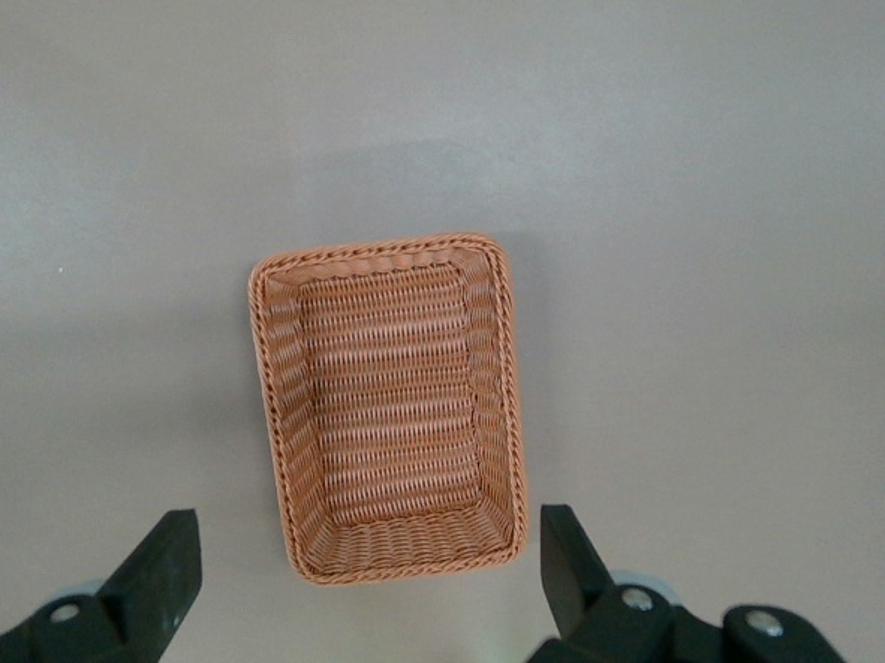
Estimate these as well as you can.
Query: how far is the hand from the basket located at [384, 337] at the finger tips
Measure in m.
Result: about 0.441 m
